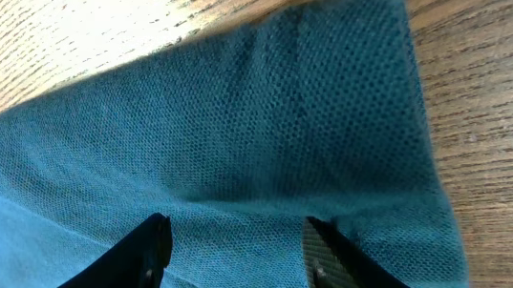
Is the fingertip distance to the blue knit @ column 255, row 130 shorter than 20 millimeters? Nope
